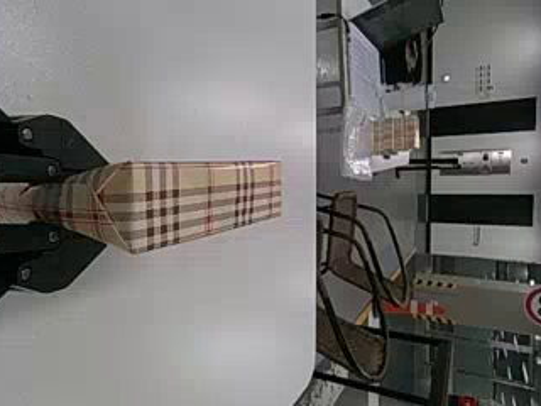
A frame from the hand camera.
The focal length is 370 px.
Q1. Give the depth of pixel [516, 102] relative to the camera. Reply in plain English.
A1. The camera sees pixel [516, 102] at a depth of 9.00 m.

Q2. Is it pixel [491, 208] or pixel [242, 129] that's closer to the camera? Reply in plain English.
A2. Of pixel [491, 208] and pixel [242, 129], nearest the camera position is pixel [242, 129].

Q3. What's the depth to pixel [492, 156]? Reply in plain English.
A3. The distance between the camera and pixel [492, 156] comes out to 9.32 m.

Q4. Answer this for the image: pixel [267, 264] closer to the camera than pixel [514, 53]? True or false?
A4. True.

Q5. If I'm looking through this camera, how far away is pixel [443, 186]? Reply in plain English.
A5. The distance between the camera and pixel [443, 186] comes out to 9.95 m.

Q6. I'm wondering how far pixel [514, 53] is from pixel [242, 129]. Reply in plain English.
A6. The real-world distance between pixel [242, 129] and pixel [514, 53] is approximately 11.01 m.

